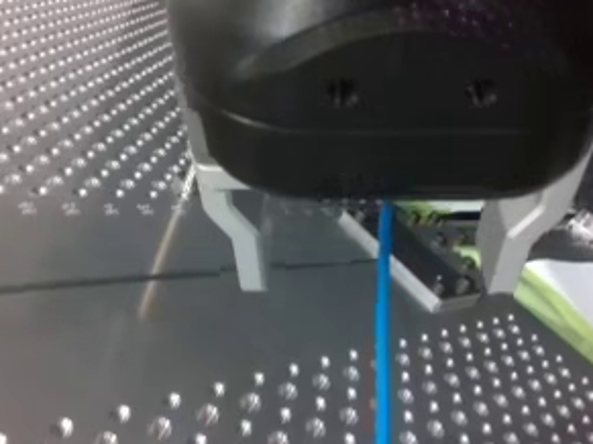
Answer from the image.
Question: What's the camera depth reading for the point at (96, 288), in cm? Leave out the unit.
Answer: 26.7

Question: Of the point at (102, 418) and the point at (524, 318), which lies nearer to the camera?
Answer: point at (102, 418)

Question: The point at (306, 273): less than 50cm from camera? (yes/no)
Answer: yes

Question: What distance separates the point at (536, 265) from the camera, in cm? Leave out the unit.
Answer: 48.8

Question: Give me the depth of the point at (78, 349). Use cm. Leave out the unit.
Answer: 23.3

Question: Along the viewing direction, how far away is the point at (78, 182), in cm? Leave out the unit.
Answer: 33.3

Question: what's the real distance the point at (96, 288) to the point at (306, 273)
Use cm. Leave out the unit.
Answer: 12.1

